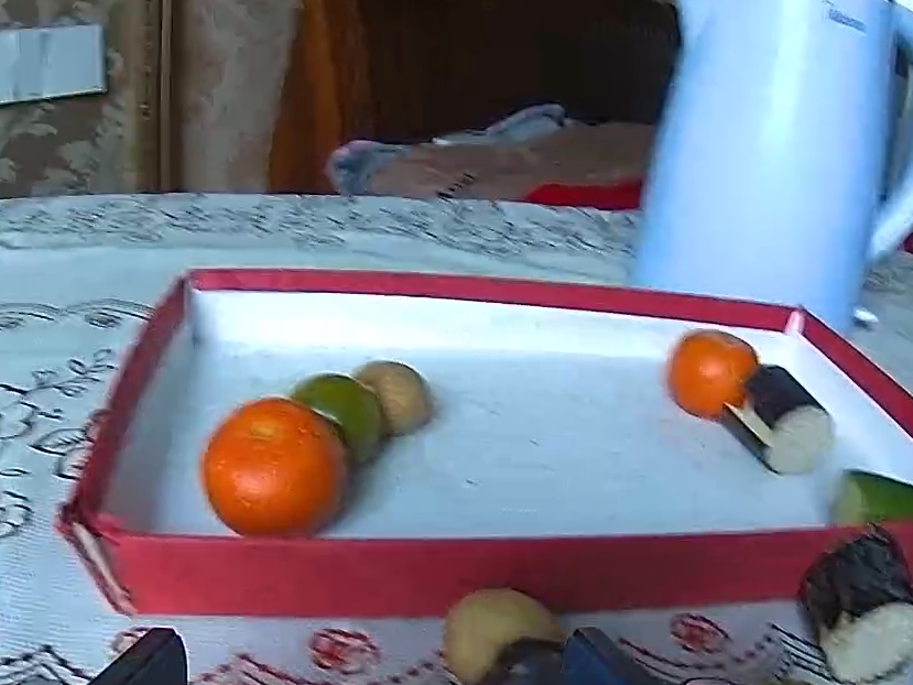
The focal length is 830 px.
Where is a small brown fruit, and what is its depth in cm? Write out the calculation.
Position in the image: (491, 619)
Edge pixels: (445, 654), (542, 604)
Span in the image = √((542 − 445)² + (654 − 604)²) = 109 px
True span ≈ 2.7 cm
Depth = focal length × true span / span in the image = 830 × 2.7 / 109 = 20.6 cm
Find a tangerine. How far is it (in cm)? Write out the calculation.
Position in the image: (276, 460)
Edge pixels: (200, 465), (346, 465)
Span in the image = 346 − 200 = 146 px
True span ≈ 4.3 cm
Depth = focal length × true span / span in the image = 830 × 4.3 / 146 = 24.4 cm
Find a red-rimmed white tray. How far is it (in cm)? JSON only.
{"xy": [558, 480], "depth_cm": 29.6}
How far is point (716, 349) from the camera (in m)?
0.336
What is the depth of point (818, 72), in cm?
37.2
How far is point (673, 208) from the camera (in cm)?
44.5
